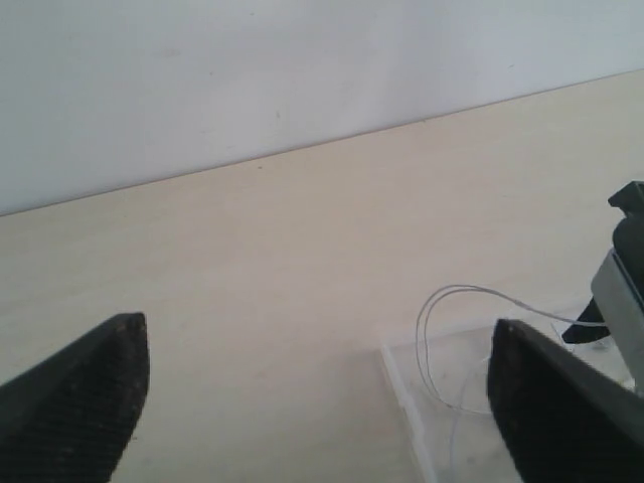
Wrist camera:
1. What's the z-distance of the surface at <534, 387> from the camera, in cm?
9.9cm
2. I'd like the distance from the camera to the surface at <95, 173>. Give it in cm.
45.0cm
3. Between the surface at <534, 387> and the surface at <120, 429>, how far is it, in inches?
3.4in
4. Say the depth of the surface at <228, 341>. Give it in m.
0.366m
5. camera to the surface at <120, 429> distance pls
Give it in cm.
10.5cm
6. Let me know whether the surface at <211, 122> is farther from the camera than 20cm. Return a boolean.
True
